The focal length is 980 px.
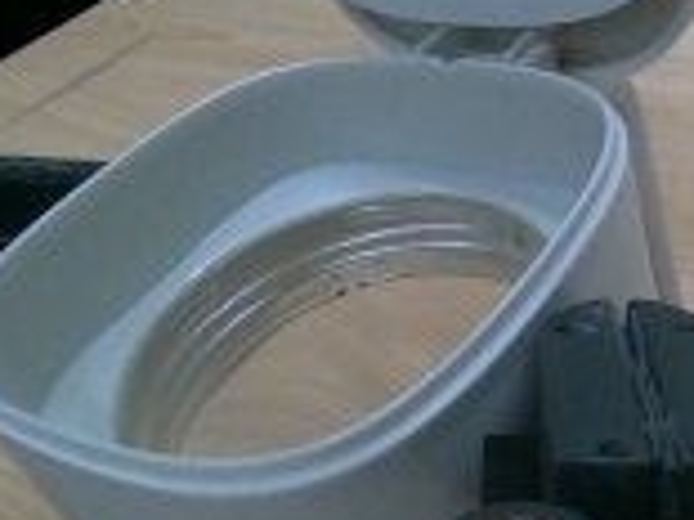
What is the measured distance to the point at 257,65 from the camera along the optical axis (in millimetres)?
434

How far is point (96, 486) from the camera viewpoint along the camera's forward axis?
0.091 meters

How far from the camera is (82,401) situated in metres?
0.135

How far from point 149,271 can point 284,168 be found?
2.7 cm

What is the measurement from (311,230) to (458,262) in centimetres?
2.4

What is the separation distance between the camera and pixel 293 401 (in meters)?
0.253

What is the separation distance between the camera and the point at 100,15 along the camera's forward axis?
1.780 ft

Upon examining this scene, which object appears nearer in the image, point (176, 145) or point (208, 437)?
point (176, 145)

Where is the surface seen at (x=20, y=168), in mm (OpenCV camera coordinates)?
(-45, -13, 152)

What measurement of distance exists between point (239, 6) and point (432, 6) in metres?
0.359

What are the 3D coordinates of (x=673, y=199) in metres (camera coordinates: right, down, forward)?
(0.092, -0.018, 0.266)

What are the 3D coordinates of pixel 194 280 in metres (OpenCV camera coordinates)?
(-0.022, 0.003, 0.152)

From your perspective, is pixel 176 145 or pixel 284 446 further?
pixel 284 446

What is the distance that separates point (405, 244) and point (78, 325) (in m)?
0.050

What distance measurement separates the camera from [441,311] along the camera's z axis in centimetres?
26.1

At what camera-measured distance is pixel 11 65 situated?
526mm

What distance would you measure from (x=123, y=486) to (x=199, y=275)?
0.066m

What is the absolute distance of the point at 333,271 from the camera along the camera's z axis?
16.3 centimetres

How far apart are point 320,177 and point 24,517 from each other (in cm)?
13.9

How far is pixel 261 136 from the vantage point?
6.21 inches
